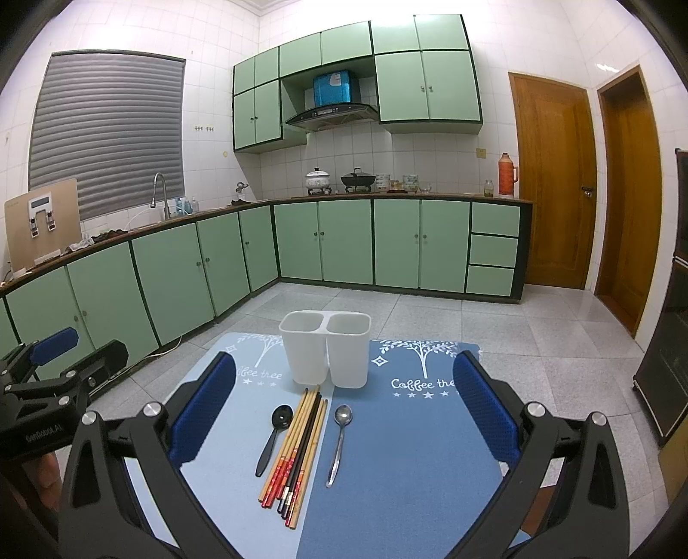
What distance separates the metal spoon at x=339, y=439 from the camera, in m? 0.34 meters
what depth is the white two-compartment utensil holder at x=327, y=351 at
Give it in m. 0.44 meters
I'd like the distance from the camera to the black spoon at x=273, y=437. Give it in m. 0.34 meters
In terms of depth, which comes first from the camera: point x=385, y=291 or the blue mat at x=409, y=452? The blue mat at x=409, y=452
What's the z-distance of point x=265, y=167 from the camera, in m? 2.76 meters
